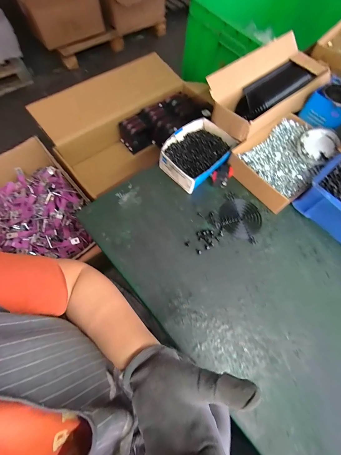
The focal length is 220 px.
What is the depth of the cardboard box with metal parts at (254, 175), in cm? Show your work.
Edge pixels: (239, 182), (309, 126)
Real span ≈ 20.8 cm
Span in pixels = √((309 − 239)² + (182 − 126)²) = 90 px
Distance from the camera = focal length × real span / span in pixels = 220 × 20.8 / 90 = 50.8 cm
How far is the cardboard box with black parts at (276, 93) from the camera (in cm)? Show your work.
Edge pixels: (213, 122), (321, 63)
Real span ≈ 29.7 cm
Span in pixels = √((321 − 213)² + (122 − 63)²) = 123 px
Distance from the camera = focal length × real span / span in pixels = 220 × 29.7 / 123 = 53.1 cm
